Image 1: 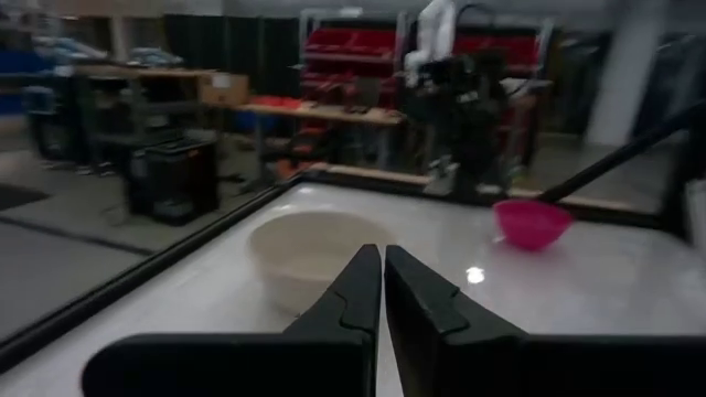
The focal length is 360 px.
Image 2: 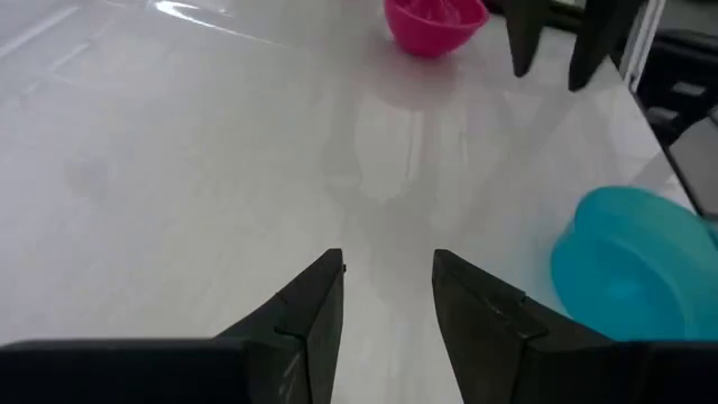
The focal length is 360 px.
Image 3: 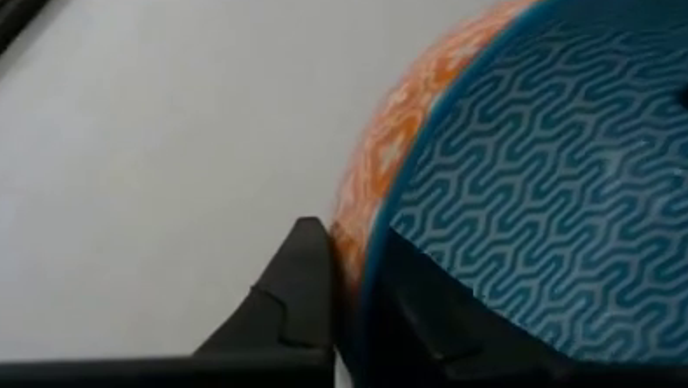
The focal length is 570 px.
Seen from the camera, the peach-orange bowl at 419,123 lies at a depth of 9 centimeters.
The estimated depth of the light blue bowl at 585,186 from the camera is 13 centimeters.
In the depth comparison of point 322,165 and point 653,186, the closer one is point 653,186.
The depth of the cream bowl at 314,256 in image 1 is 48 centimeters.
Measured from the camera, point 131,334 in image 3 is 29 centimeters away.
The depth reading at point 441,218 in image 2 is 27 centimeters.
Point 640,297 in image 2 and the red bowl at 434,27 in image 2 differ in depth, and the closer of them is point 640,297 in image 2.
